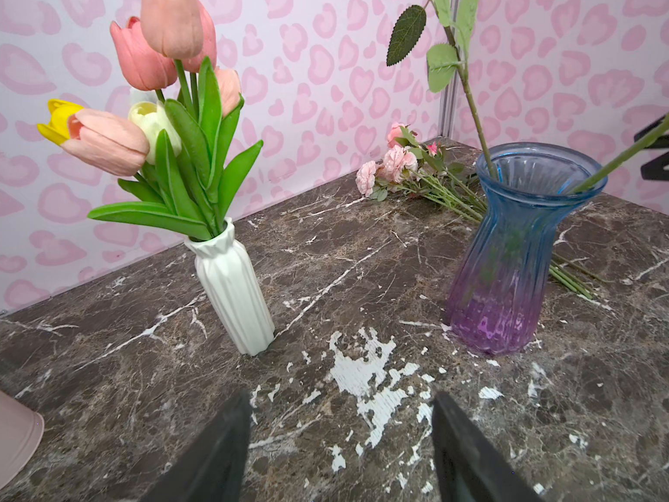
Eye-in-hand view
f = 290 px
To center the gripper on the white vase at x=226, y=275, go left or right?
left
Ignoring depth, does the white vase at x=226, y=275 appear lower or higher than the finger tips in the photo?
higher
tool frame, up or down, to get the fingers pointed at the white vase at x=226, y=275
down
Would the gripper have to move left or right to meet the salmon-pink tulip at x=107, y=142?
left
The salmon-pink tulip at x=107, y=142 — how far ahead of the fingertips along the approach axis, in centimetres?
12.2
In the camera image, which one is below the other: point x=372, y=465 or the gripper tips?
point x=372, y=465
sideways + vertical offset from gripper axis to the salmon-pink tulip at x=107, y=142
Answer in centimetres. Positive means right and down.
[-14.1, -5.8]
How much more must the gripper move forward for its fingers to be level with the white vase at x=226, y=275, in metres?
0.201
